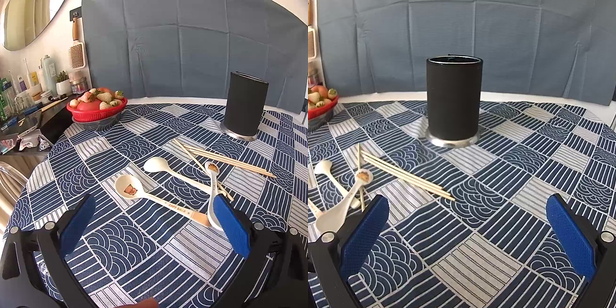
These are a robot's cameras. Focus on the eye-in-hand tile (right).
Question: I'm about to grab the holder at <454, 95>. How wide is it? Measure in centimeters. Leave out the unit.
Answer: 10.0

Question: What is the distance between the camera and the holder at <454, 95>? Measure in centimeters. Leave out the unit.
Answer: 33.2

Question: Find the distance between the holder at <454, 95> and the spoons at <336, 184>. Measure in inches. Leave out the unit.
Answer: 10.0

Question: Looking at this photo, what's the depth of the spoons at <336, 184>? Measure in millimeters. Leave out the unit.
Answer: 265

